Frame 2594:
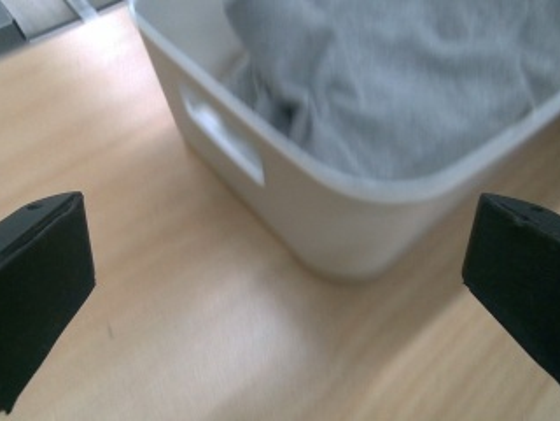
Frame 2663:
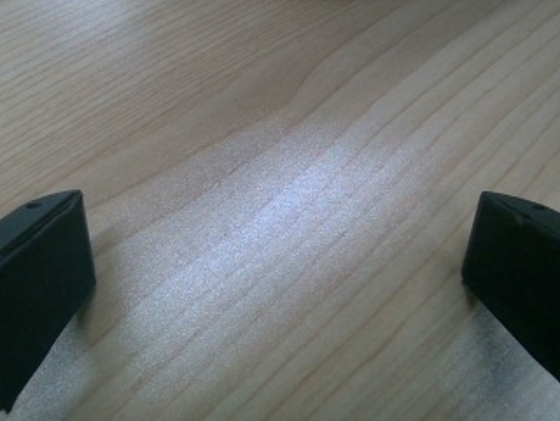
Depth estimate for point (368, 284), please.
Looks like 3.9 inches.
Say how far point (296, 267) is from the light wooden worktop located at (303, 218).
They're about 0.5 inches apart.
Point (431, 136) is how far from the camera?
I'd estimate 4.6 inches.
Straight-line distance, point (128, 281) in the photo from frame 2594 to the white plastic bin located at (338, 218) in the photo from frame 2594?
Roughly 5.3 inches in a straight line.
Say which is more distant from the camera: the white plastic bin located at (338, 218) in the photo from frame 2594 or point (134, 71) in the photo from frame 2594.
Point (134, 71) in the photo from frame 2594 is farther.
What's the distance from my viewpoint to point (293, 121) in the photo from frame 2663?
4.6 inches from the camera.
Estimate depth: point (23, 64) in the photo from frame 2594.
It's roughly 12.8 inches from the lens.
